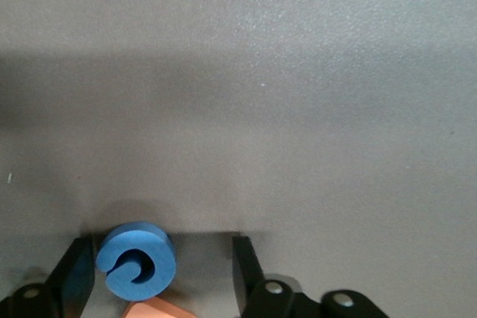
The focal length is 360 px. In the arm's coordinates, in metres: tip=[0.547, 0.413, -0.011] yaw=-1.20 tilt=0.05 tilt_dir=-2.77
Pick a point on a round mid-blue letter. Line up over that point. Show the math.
Round mid-blue letter: at (136, 259)
Spot straight below the gripper: (162, 252)
Error right in the picture ≈ -0.010 m
Error up in the picture ≈ 0.006 m
Picture right, in the arm's axes = (cos(yaw), sin(yaw)) = (cos(-1.20), sin(-1.20)) = (0.362, -0.932)
Picture up, in the arm's axes = (-sin(yaw), cos(yaw)) = (0.932, 0.362)
Move = error right × picture right + error up × picture up = -0.010 × (0.362, -0.932) + 0.006 × (0.932, 0.362) = (0.002, 0.011) m
Target = tip + move = (0.547, 0.413) + (0.002, 0.011) = (0.549, 0.424) m
Length of the move = √(0.002² + 0.011²) = 0.011 m
Lined up already (within 0.02 m)? 0.011 < 0.02, so yes
